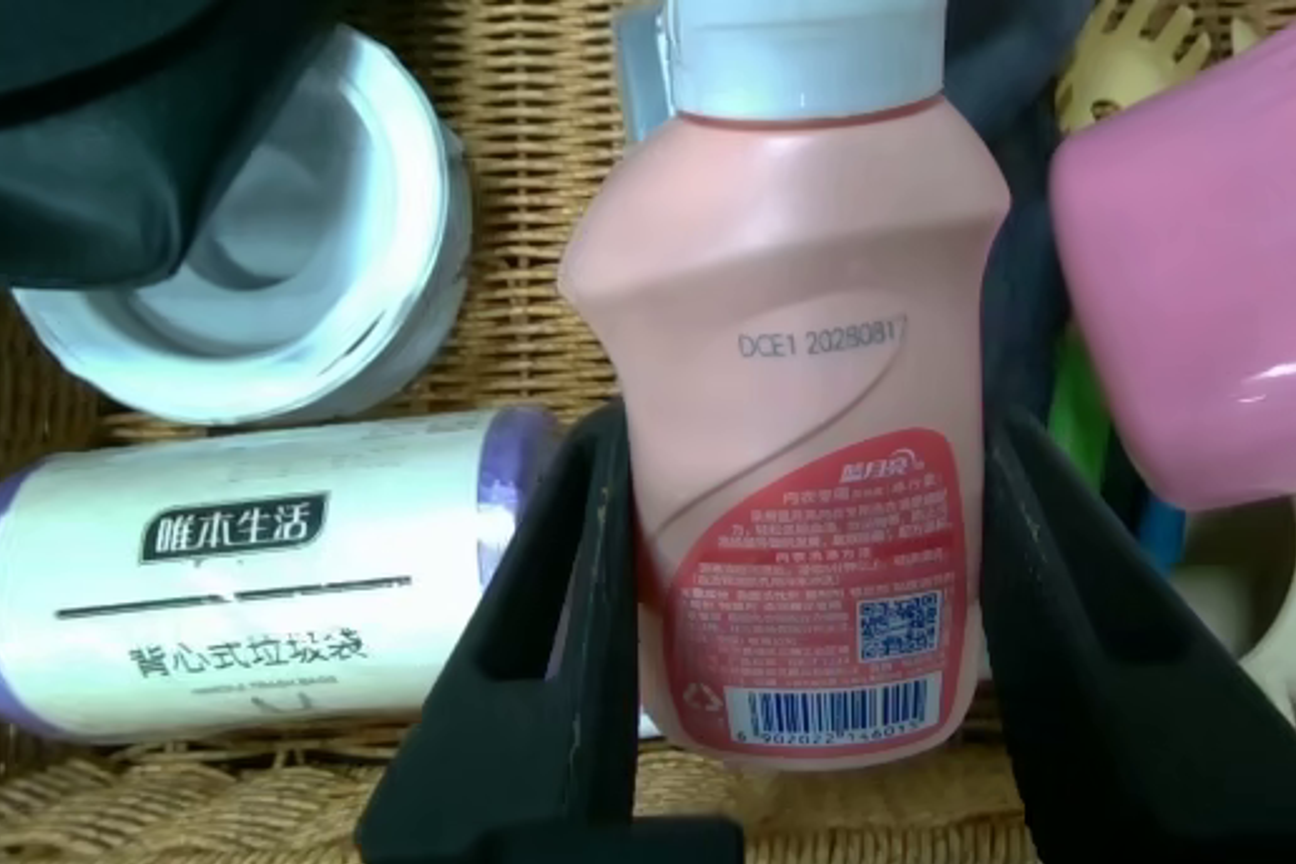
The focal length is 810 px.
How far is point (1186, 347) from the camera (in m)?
0.133
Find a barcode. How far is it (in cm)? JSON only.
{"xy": [857, 714], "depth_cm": 9.9}
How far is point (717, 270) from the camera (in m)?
0.084
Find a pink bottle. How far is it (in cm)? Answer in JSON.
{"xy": [774, 267], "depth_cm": 8.3}
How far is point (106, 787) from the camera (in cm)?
19.3
